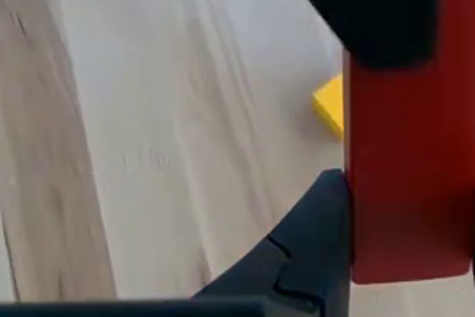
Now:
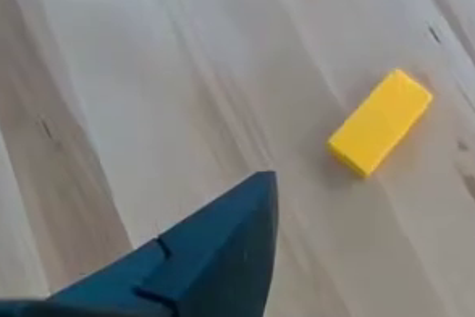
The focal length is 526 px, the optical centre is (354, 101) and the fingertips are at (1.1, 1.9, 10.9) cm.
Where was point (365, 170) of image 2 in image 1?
[342, 128]
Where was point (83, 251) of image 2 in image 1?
[40, 160]
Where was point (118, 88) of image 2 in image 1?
out of view
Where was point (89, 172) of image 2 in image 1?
[59, 76]
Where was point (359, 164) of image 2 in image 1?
[337, 121]
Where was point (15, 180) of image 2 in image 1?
out of view
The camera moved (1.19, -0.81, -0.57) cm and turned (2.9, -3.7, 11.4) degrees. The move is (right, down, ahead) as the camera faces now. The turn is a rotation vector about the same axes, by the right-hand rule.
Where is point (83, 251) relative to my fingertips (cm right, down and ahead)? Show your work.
Match in image 1: (40, 160)
Lens distortion: small
Corrected for the turn = (40, 160) rotated by (-2.9, 3.7, -11.4) degrees = (101, 241)
Shift in x = 101 - 83 = 18 px
Pixels from centre = 101 - 354 = -253 px
Depth = (focal length * move right - pixels from centre * move ahead) / shift = (526 * 1.19 - (-253) * (-0.57)) / 18 = (625.94 - 144.21) / 18 = 481.73 / 18 = 26.8 cm
Right of the camera: about -14.0 cm
Down from the camera: about 7.7 cm
From the fingertips = (right, down, depth) - fingertips = (-14.0, 7.7, 26.8) - (1.1, 1.9, 10.9) = (-15.1, 5.8, 15.9) cm
Between the fingers? no
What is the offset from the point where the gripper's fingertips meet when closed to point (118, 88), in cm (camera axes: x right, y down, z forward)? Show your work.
Match in image 1: out of view, so can't triangulate
Depth by eye: about 31.0 cm
Right of the camera = (x - centre x) * depth / focal length = (118 - 354) * 31.0 / 526 = -13.9 cm
Down from the camera = (y - centre y) * depth / focal length = (88 - 101) * 31.0 / 526 = -0.8 cm
From the fingertips = (right, down, depth) - fingertips = (-13.9, -0.8, 31.0) - (1.1, 1.9, 10.9) = (-15.0, -2.7, 20.1) cm
Between the fingers? no
